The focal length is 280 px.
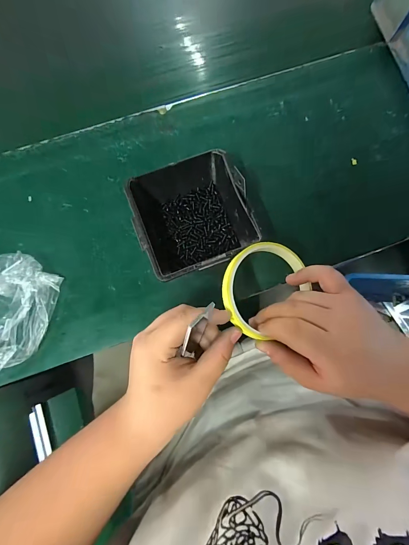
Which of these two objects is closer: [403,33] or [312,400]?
[312,400]

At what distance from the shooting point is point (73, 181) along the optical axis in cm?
36.4

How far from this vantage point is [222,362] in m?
0.230

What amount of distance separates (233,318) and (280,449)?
130mm

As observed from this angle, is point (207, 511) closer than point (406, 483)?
No

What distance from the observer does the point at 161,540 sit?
8.17 inches

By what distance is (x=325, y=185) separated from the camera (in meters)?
0.385

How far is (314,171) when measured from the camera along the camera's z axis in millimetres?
384

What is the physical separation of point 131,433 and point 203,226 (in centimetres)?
22.8

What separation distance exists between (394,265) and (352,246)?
947 mm

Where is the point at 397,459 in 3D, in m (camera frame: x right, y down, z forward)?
(0.147, 0.143, 0.212)

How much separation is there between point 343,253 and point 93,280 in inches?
13.16

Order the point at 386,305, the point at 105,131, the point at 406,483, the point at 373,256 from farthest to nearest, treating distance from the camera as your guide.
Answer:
the point at 373,256 > the point at 386,305 > the point at 105,131 > the point at 406,483

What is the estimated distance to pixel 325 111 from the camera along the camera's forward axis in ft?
1.296

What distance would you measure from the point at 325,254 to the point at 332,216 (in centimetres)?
5.4

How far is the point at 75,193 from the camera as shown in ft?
1.186

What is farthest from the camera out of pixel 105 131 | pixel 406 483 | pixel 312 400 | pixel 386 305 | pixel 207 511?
pixel 386 305

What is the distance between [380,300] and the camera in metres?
1.035

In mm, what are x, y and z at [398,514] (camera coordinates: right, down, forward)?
(119, 149, 171)

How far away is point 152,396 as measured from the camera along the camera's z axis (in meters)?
0.219

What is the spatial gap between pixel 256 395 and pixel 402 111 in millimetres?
431

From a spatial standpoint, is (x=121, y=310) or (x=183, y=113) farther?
(x=183, y=113)

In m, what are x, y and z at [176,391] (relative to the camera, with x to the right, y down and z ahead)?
(-0.022, 0.094, 0.219)
